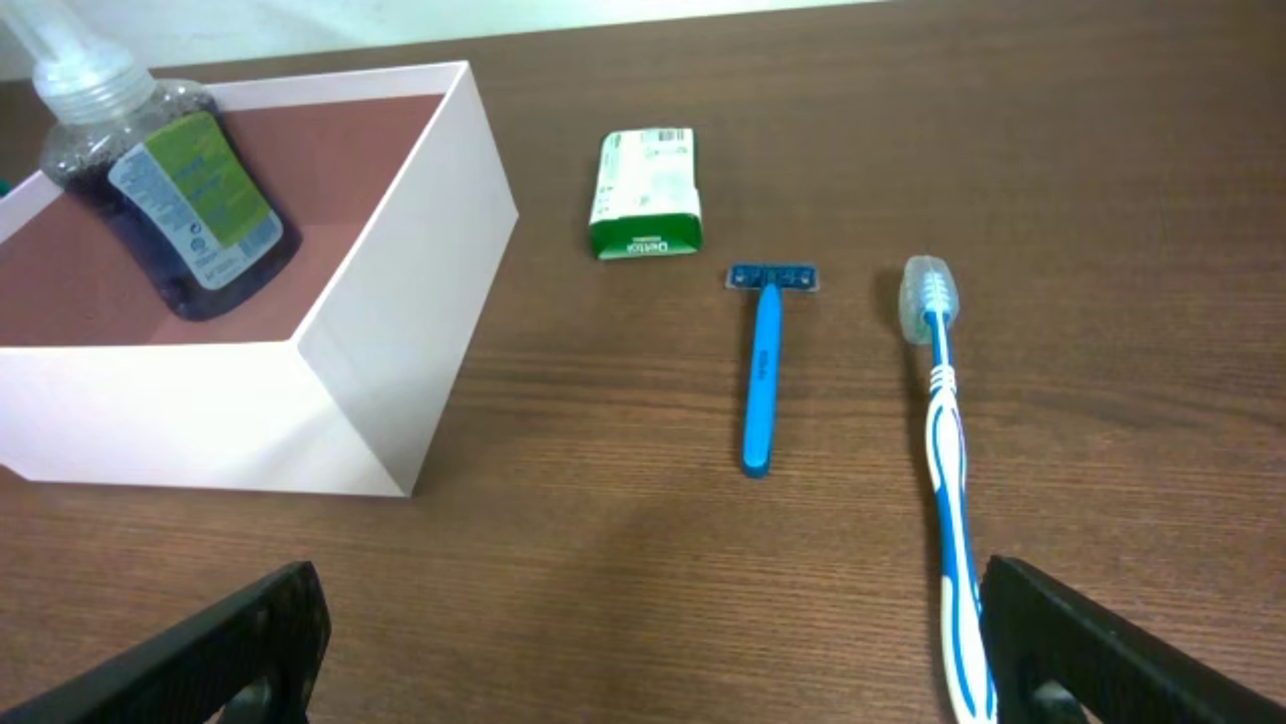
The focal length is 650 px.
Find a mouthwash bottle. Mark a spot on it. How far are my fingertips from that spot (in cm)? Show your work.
Where the fingertips would meet: at (635, 599), depth ≈ 9.5 cm
Mouthwash bottle: at (171, 192), depth ≈ 31.1 cm
Ahead = object depth − fingertip depth = 31.1 − 9.5 = 21.6 cm
Right of the fingertips ≈ -22.4 cm
Down from the fingertips ≈ -11.6 cm
Total distance = √(ahead² + right² + down²) = √(21.6² + (-22.4)² + (-11.6)²) = 33.2 cm
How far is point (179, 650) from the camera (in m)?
0.07
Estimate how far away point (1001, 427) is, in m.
0.25
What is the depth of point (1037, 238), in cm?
31.8
